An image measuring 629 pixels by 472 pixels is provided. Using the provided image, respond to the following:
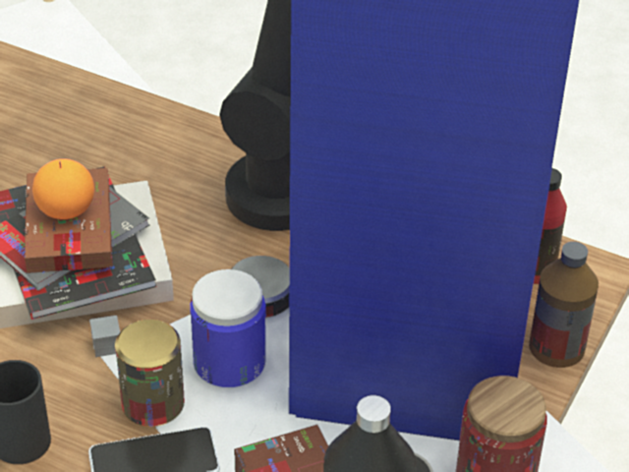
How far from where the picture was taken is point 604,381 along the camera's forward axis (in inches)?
105.66

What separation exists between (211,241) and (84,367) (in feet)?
0.873

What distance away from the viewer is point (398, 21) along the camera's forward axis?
4.416ft

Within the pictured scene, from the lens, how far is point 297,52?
1.393 m

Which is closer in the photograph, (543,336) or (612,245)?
(543,336)

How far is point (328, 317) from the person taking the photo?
5.319 ft

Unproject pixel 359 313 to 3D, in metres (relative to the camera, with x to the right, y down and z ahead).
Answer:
(0.048, 0.083, 1.609)

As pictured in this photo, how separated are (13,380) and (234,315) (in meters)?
0.260

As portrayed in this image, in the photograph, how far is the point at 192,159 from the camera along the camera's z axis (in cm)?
208.6

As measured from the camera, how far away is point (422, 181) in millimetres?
1469

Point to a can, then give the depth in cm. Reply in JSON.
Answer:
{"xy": [150, 372], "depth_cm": 166.3}

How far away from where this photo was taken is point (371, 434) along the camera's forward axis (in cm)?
135.2

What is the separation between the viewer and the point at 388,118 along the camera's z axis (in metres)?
1.423

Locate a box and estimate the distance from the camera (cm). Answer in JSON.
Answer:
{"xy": [70, 235], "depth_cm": 183.5}

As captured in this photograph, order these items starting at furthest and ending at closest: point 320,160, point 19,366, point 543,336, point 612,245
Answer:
point 612,245 → point 543,336 → point 19,366 → point 320,160

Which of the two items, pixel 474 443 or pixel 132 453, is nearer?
pixel 474 443

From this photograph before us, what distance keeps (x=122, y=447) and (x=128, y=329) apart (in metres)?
0.135

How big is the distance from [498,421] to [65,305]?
56.9 cm

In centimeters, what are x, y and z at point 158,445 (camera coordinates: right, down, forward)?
(-17.8, 23.9, 170.0)
